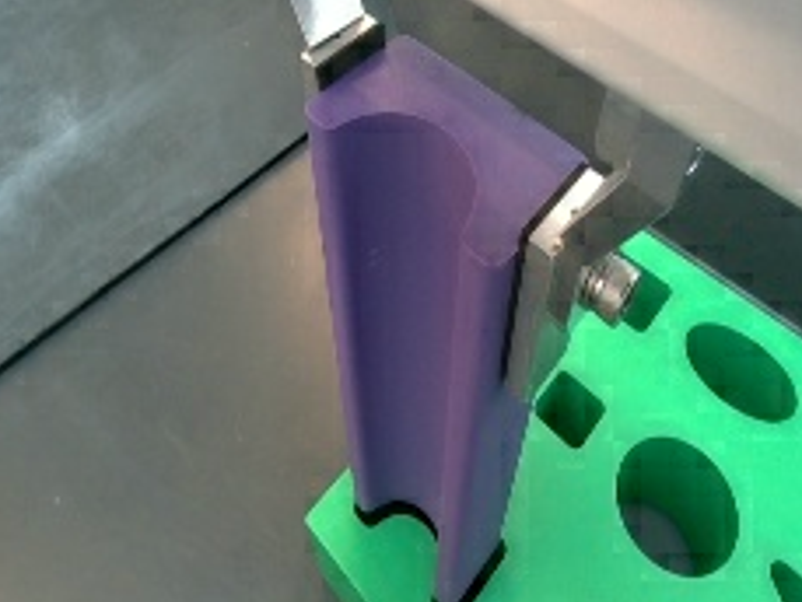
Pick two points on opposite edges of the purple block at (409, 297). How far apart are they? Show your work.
Real size ≈ 14.2 cm
Edges: (363, 510), (459, 72)
Size in the image = √((459 − 363)² + (510 − 72)²) = 448 px
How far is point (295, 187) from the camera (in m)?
0.426
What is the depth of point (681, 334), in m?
0.284
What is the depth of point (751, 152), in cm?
6.9
